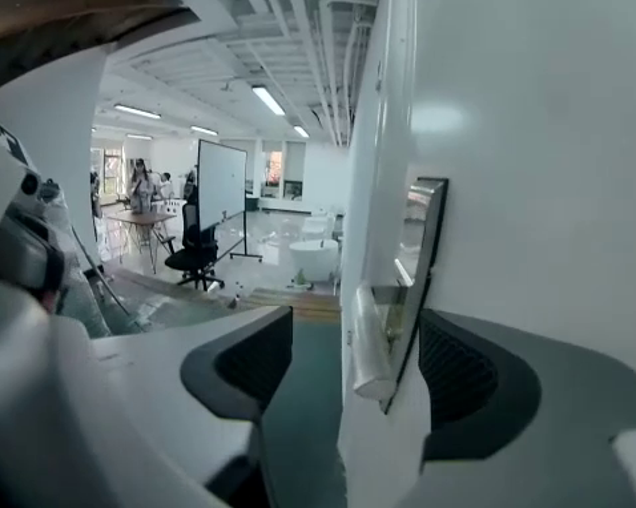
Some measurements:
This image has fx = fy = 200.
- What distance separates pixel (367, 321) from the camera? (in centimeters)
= 16.6
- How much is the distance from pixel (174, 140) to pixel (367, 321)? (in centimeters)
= 649.5
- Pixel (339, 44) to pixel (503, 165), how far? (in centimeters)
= 203.3
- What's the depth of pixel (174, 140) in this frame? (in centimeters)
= 442.6
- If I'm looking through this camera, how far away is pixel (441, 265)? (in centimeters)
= 15.2
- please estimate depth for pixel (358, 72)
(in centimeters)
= 147.9
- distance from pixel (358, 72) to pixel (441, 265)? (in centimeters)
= 225.2
